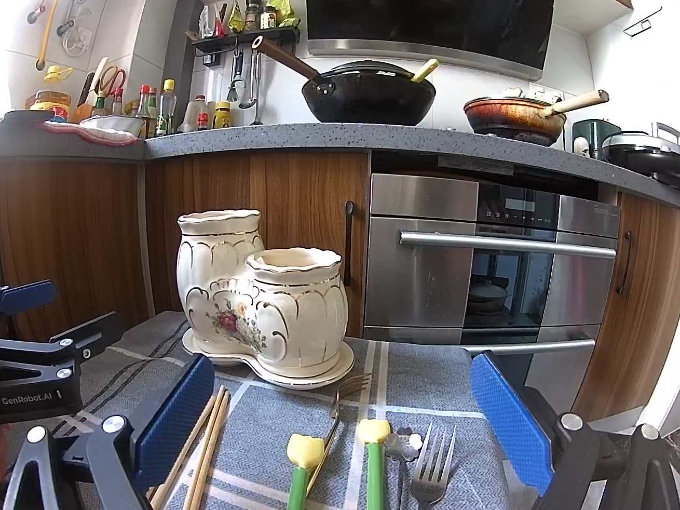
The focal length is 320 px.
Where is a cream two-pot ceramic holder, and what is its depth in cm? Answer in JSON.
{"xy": [260, 297], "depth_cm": 24.6}
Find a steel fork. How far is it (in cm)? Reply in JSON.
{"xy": [426, 479], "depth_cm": 17.1}
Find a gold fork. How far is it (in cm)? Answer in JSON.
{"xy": [338, 411], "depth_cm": 24.9}
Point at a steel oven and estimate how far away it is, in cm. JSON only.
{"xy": [489, 260], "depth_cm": 56.5}
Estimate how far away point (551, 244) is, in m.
0.509
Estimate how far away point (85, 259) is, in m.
0.422
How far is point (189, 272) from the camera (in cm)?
26.6
